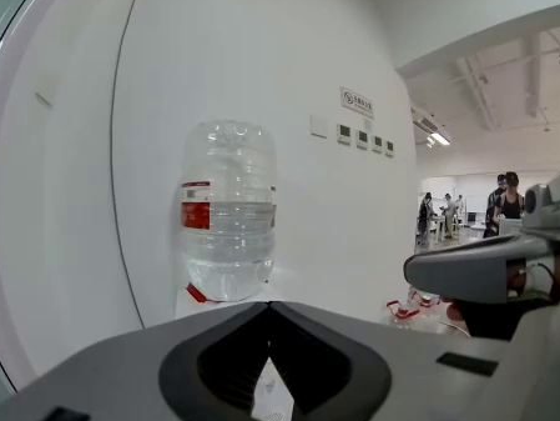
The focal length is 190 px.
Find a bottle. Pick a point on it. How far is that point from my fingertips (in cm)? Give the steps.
Where the fingertips would meet: pixel (280, 292), depth ~ 11.0 cm
Bottle: pixel (227, 210), depth ~ 39.8 cm
Ahead = object depth - fingertip depth = 39.8 - 11.0 = 28.8 cm
Right of the fingertips ~ -9.3 cm
Down from the fingertips ~ -4.3 cm
Straight-line distance = sqrt(ahead**2 + right**2 + down**2) = sqrt(28.8**2 + (-9.3)**2 + (-4.3)**2) = 30.6 cm
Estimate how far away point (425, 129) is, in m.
3.427
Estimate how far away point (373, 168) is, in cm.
95.6
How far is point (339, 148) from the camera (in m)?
0.847
